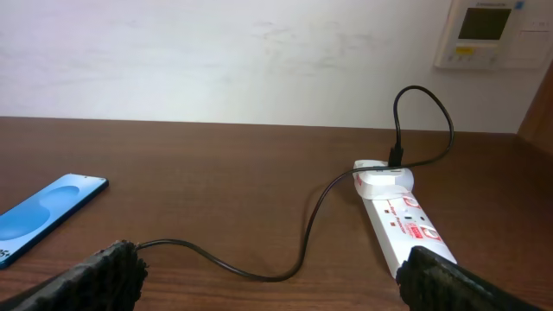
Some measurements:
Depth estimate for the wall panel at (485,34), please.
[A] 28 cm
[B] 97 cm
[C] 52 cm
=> [C] 52 cm
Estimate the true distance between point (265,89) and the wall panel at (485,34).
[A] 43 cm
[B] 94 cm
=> [A] 43 cm
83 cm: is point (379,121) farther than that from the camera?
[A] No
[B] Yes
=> [A] No
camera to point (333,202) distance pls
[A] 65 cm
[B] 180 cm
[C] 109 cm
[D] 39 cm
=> [D] 39 cm
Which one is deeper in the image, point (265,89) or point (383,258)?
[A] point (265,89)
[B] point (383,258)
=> [A] point (265,89)
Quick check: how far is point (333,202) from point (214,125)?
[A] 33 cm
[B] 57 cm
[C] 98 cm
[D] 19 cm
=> [A] 33 cm
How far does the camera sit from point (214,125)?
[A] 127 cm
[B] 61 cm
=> [B] 61 cm
